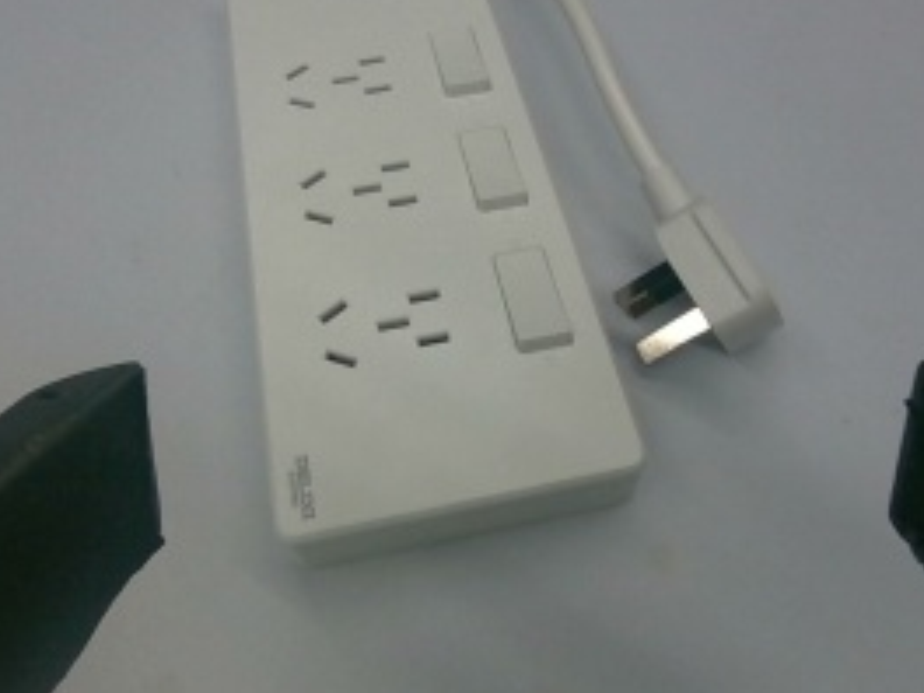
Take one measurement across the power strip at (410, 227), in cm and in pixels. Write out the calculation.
Physical size ~ 8.3 cm
Endpoints: (252, 260), (553, 198)
Size in the image = sqrt((553 - 252)**2 + (260 - 198)**2) = 307 px
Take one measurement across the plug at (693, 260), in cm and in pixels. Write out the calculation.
Physical size ~ 3.5 cm
Endpoints: (624, 307), (732, 235)
Size in the image = sqrt((732 - 624)**2 + (307 - 235)**2) = 130 px
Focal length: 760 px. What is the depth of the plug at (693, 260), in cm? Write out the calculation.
Depth = focal length * physical size / size in the image = 760 * 3.5 / 130 = 20.5 cm
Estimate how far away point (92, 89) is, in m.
0.270
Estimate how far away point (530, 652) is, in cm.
17.6
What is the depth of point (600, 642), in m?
0.177
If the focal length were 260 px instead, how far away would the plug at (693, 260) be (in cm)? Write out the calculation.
Depth = focal length * physical size / size in the image = 260 * 3.5 / 130 = 7.0 cm
